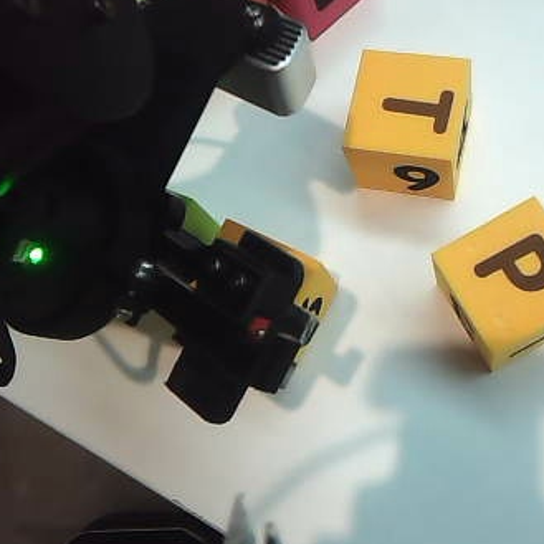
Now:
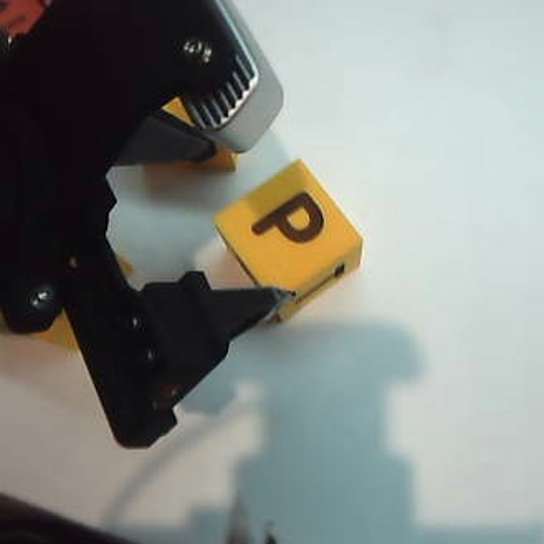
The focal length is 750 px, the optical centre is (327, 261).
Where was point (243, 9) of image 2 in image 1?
[480, 28]
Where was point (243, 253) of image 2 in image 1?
[462, 296]
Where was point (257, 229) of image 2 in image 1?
[479, 270]
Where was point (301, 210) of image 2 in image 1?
[532, 255]
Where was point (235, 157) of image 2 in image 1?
[456, 187]
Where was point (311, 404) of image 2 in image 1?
[517, 472]
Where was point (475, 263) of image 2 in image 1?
out of view
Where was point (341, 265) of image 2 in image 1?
out of view
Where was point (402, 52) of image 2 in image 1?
out of view
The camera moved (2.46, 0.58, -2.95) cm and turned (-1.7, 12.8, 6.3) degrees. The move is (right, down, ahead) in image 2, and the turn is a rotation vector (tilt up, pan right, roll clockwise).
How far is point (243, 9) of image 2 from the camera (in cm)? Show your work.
In image 1: (480, 28)
Lens distortion: small
Without the rotation = (480, 28) rotated by (1.7, -12.8, -6.3) degrees = (284, 1)
Parallax in x = 284 − 243 = 41 px
Pixels from centre = 284 − 327 = -43 px
Depth = (focal length × move right − pixels from centre × move ahead) / parallax = (750 × 2.46 − (-43) × (-2.95)) / 41 = (1845 − 126.85) / 41 = 1718.15 / 41 = 41.9 cm
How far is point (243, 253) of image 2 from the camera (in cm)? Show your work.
In image 1: (462, 296)
Lens distortion: small
Without the rotation = (462, 296) rotated by (1.7, -12.8, -6.3) degrees = (295, 268)
Parallax in x = 295 − 243 = 52 px
Pixels from centre = 295 − 327 = -32 px
Depth = (focal length × move right − pixels from centre × move ahead) / parallax = (750 × 2.46 − (-32) × (-2.95)) / 52 = (1845 − 94.4) / 52 = 1750.6 / 52 = 33.7 cm
